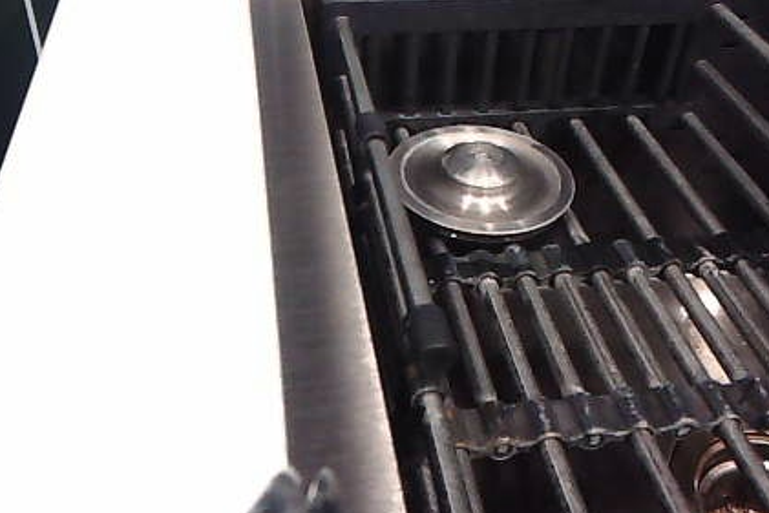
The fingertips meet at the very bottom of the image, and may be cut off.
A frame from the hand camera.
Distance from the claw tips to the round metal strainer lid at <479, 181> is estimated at 278 millimetres.
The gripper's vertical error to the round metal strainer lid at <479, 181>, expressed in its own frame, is 101 millimetres down.
